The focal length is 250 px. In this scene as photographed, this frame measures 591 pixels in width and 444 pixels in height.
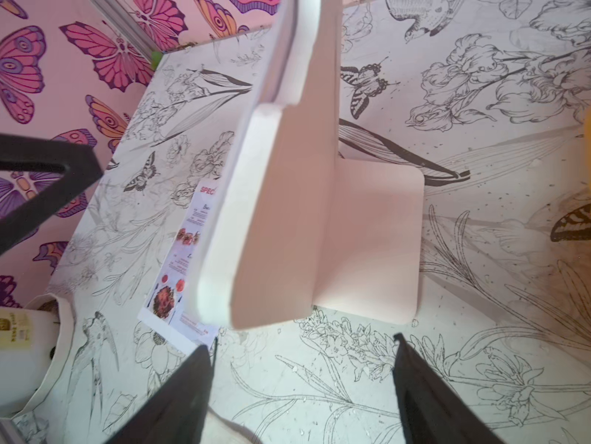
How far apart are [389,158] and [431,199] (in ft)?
0.210

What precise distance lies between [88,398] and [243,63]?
53.9 cm

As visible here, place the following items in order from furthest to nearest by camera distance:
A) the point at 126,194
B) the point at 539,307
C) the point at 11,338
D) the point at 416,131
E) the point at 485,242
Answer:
the point at 126,194 > the point at 11,338 > the point at 416,131 > the point at 485,242 > the point at 539,307

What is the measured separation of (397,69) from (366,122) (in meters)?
0.080

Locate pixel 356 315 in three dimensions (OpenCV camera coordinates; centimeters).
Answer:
(5.9, 8.3, 24.1)

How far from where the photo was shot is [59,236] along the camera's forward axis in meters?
0.552

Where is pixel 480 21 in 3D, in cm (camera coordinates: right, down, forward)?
(22.2, -22.4, 29.0)

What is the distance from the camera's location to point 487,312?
0.201 metres

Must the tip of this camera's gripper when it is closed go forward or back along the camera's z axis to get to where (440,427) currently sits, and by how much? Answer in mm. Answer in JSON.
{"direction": "back", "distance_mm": 30}

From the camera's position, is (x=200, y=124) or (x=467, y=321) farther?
(x=200, y=124)

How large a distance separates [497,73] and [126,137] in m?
0.647

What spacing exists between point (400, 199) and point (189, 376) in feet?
0.786

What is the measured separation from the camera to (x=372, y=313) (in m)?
0.235

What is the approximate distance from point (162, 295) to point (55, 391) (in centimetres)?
21.7

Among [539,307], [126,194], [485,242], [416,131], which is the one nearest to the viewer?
[539,307]

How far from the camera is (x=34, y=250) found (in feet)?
1.708

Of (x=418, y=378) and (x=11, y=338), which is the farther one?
(x=11, y=338)

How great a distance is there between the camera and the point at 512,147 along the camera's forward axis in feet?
0.762

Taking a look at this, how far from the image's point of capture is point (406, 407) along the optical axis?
0.280 ft

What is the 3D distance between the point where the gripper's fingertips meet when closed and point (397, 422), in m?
0.168

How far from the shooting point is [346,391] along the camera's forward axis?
0.225m

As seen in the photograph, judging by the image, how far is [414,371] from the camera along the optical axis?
7.9 centimetres

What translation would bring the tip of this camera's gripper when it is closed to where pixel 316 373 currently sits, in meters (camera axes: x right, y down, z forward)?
(0.017, 0.085, 0.144)

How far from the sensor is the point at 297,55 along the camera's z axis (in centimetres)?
8.7

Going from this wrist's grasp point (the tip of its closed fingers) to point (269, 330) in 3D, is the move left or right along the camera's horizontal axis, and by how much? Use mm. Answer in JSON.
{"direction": "left", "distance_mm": 31}

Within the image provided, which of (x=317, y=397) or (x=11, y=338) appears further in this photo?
(x=11, y=338)

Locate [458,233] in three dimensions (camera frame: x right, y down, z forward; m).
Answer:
(0.151, 0.010, 0.228)
